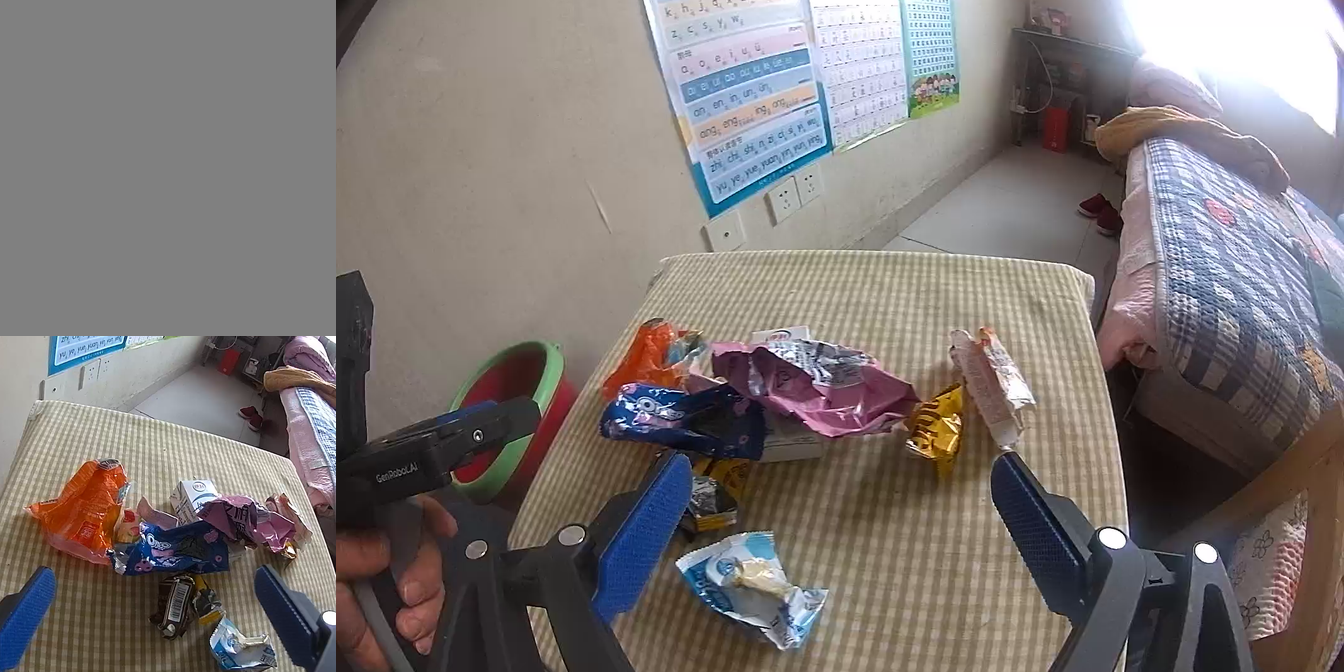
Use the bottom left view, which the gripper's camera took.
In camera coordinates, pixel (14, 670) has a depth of 0.155 meters.
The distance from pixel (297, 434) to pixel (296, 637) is 0.883 meters.
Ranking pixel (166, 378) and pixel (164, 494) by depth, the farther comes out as pixel (166, 378).
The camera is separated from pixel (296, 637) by 0.070 meters.
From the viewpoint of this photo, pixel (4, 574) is 0.205 meters away.
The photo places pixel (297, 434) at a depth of 0.785 meters.
